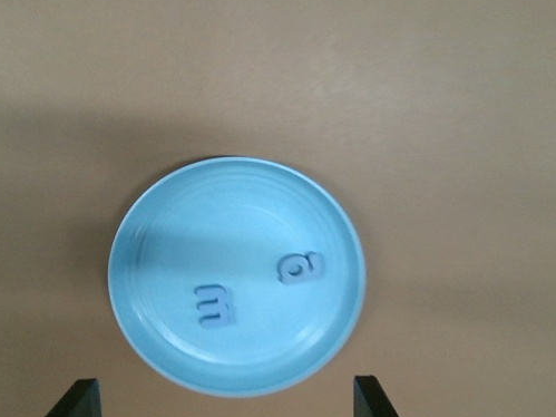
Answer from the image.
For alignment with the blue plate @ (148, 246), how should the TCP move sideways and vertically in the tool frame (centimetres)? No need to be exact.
I'd say 7 cm left and 2 cm up.
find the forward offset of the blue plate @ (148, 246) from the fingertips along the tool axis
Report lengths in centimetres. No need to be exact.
Around 18 cm to go.
